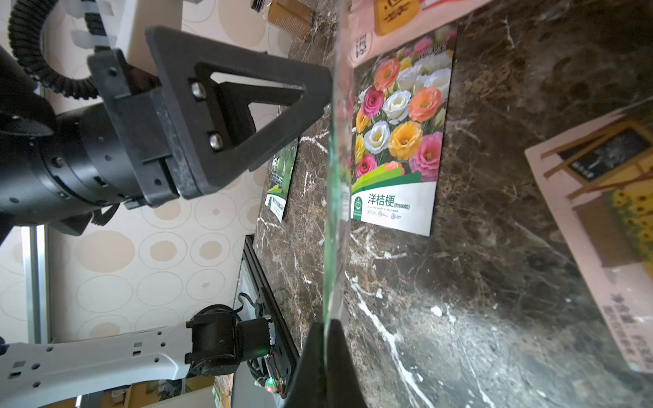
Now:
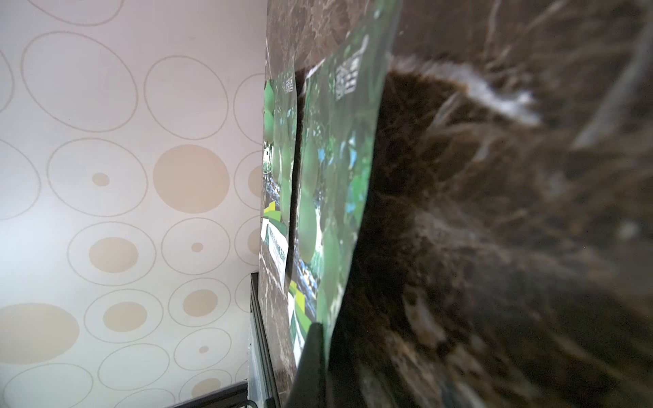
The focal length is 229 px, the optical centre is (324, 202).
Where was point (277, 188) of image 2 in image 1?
[280, 178]
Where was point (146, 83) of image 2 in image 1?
hidden
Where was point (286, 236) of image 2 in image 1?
[284, 198]
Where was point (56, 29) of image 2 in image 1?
hidden
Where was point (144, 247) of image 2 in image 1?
[185, 206]
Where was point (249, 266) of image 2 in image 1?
[246, 230]
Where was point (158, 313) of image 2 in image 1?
[183, 253]
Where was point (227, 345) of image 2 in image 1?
[221, 285]
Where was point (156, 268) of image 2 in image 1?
[189, 221]
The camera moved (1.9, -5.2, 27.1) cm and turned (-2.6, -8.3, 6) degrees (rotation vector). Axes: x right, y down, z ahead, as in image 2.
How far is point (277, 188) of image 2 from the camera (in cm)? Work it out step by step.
In image 1: (280, 178)
Lens distortion: small
Corrected for the turn = (280, 178) rotated by (2.6, 8.3, -6) degrees = (311, 171)
Shift in x = 311 - 277 = 34 px
Pixels from centre = 311 - 324 = -13 px
Depth = (focal length * move right - pixels from centre * move ahead) / shift = (229 * 1.9 - (-13) * 27.1) / 34 = (435.1 - (-352.3)) / 34 = 787.4 / 34 = 23.2 cm
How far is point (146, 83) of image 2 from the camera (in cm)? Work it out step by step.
In image 1: hidden, so can't triangulate
Estimated depth ≈ 30.5 cm
